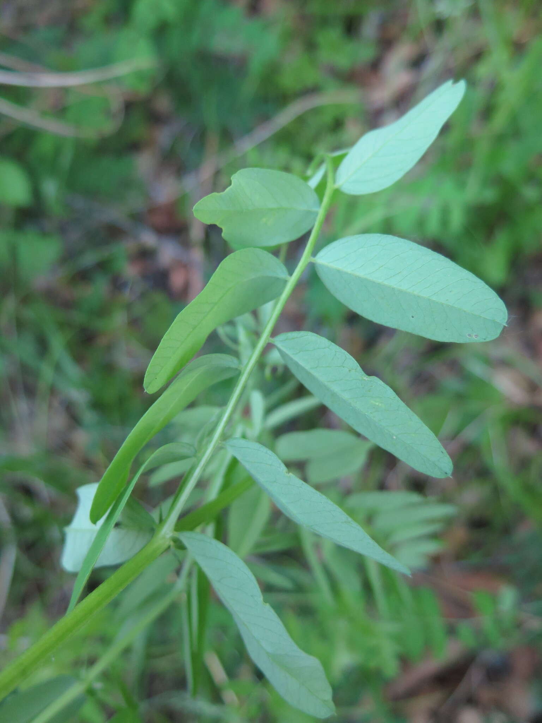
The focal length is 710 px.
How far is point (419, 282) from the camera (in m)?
0.103
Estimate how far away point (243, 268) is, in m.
0.109
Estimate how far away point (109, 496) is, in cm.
10.8
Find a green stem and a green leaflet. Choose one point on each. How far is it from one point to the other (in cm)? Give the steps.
Green stem: at (251, 363), depth ≈ 10.9 cm
Green leaflet: at (410, 288), depth ≈ 10.4 cm
Offset in the image plane ≈ 2.6 cm
Depth offset = 10.9 - 10.4 = 0.5 cm
Straight-line distance = √(offset in the image plane² + depth offset²) = √(2.6² + 0.5²) = 2.6 cm
